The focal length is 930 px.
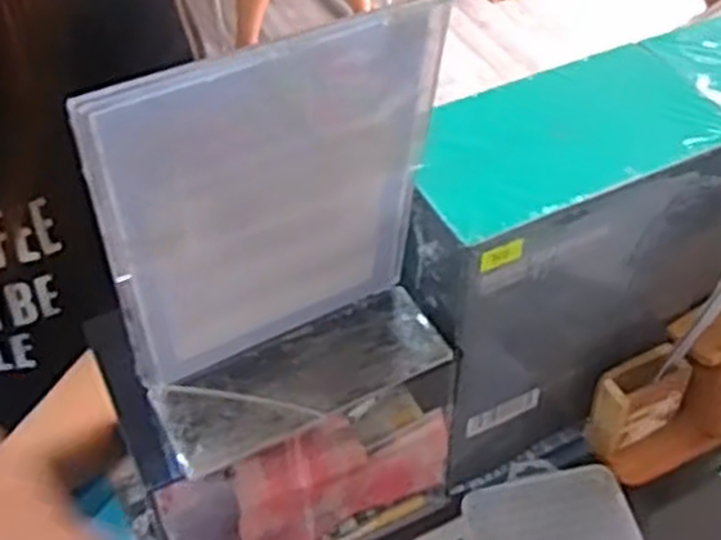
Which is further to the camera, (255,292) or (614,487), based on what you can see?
(614,487)

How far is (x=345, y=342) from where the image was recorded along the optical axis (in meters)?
0.437

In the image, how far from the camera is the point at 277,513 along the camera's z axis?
45.8 centimetres

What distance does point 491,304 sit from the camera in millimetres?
428

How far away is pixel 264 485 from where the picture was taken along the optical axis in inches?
17.31

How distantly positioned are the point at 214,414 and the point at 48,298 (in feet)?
0.901

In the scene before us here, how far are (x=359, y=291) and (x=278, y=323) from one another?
42mm

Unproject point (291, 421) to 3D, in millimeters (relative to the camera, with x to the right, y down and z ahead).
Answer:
(-29, 65, 408)

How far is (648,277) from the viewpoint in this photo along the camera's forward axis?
50.9 centimetres

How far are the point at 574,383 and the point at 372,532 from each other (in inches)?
5.53

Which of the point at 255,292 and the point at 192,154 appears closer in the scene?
the point at 192,154

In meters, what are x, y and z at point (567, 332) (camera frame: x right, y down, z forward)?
(0.111, 0.033, 0.497)

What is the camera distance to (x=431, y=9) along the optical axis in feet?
1.025

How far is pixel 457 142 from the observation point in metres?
0.444

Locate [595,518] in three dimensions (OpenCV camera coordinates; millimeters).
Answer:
(132, 139, 523)

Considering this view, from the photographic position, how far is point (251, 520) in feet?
1.477

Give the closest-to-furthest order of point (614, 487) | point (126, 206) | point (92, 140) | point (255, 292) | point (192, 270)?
point (92, 140) < point (126, 206) < point (192, 270) < point (255, 292) < point (614, 487)

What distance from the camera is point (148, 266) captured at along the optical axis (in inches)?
13.59

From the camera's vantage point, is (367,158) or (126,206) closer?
(126,206)

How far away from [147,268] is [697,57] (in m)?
0.318

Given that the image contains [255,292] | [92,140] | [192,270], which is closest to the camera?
[92,140]

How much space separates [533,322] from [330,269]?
4.52 inches

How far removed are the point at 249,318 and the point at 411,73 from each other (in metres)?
0.143
